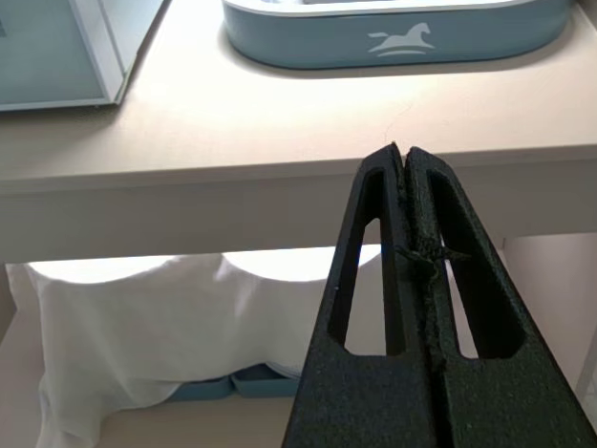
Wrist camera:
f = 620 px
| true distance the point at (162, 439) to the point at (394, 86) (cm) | 60 |
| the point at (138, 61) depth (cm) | 59 |
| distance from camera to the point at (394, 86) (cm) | 52 |
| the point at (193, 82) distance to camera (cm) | 55 |
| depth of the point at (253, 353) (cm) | 80 |
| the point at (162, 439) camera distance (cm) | 86 |
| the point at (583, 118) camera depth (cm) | 46 |
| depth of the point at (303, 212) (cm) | 49 |
